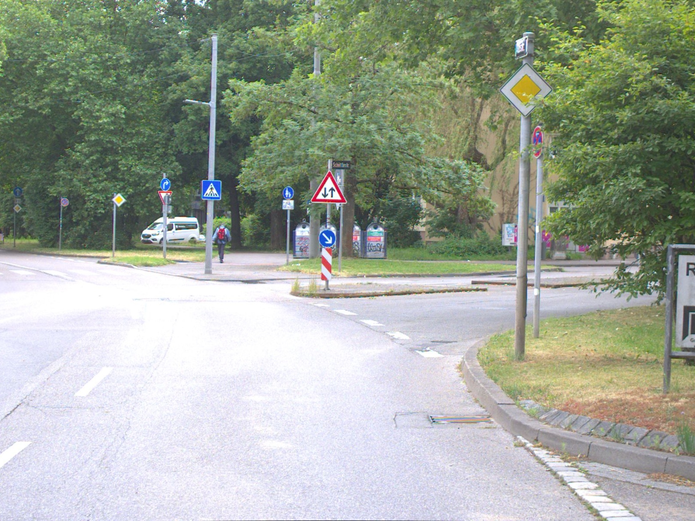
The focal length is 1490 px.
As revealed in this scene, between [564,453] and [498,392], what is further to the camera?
[498,392]

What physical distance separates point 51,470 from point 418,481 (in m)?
2.32

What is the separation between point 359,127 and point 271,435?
4007cm

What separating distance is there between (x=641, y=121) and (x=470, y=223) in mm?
58733

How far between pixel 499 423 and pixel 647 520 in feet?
13.6

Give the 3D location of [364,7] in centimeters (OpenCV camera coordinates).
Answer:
(31, -459, 2715)

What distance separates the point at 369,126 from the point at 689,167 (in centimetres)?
3625

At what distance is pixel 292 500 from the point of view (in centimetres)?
847

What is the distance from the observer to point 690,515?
8071 millimetres

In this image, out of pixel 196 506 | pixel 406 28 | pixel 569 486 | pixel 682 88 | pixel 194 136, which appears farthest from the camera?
pixel 194 136

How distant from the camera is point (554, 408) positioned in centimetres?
1173

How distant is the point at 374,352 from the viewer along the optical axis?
747 inches

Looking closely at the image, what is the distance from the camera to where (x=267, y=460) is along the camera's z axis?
9.89 meters

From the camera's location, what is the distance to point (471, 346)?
784 inches

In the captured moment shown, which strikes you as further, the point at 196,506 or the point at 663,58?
the point at 663,58

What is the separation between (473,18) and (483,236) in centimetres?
4491

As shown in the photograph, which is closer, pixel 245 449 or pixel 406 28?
pixel 245 449

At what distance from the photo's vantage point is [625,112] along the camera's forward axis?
14890 millimetres

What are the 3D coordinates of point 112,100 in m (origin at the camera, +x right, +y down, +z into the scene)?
(-12.61, -8.56, 79.65)

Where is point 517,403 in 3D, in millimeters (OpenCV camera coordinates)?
(1417, 1177, 12396)

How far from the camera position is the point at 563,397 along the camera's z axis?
12188 mm

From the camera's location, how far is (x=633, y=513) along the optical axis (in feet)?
26.6

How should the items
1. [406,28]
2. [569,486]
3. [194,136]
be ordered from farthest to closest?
1. [194,136]
2. [406,28]
3. [569,486]
